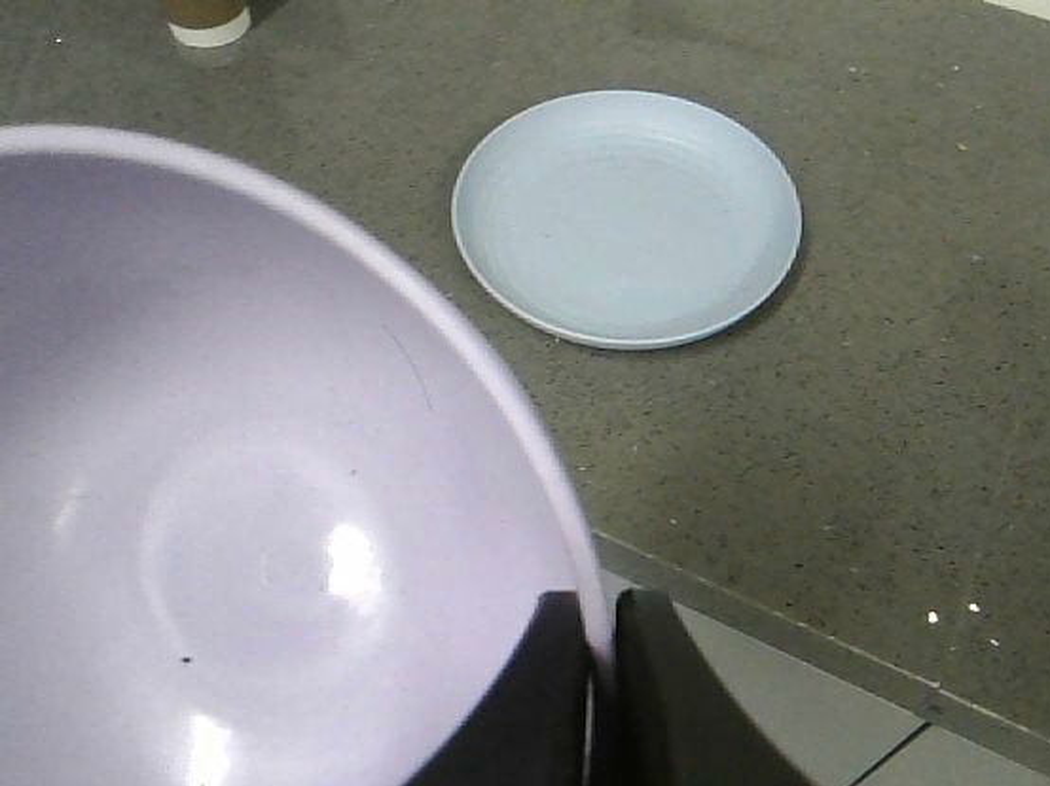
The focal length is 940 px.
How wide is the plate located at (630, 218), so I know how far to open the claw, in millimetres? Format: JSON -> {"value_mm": 221}
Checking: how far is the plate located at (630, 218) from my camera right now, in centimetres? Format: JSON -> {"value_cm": 62.6}
